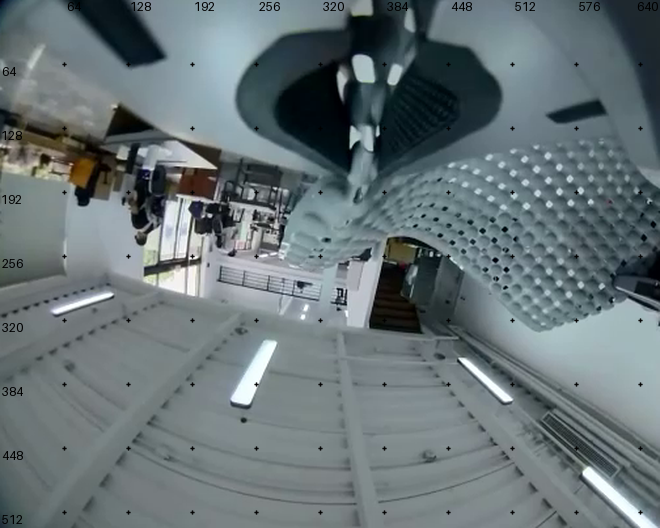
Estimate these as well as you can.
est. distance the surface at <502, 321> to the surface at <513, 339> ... 47 centimetres.
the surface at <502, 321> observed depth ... 299 centimetres.
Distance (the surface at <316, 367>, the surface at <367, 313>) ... 154 centimetres.
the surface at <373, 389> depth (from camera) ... 225 centimetres.
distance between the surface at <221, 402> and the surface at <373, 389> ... 180 centimetres.
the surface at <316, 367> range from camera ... 263 centimetres.
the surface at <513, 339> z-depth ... 261 centimetres.
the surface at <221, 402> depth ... 165 centimetres.
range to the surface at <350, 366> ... 277 centimetres.
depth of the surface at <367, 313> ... 374 centimetres.
